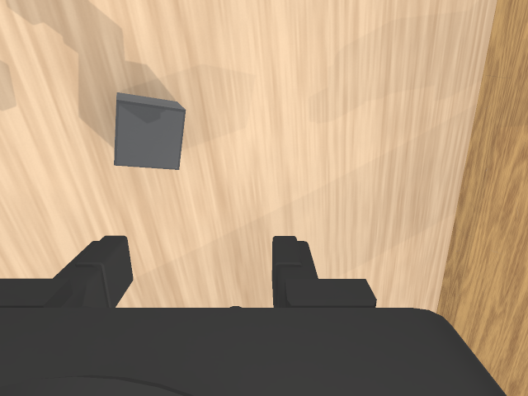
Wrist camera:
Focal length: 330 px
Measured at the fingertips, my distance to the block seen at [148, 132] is 2.9in.
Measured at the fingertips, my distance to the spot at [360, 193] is 7.2in.
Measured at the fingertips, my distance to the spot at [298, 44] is 5.9in.
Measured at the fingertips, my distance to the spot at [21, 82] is 5.1in.
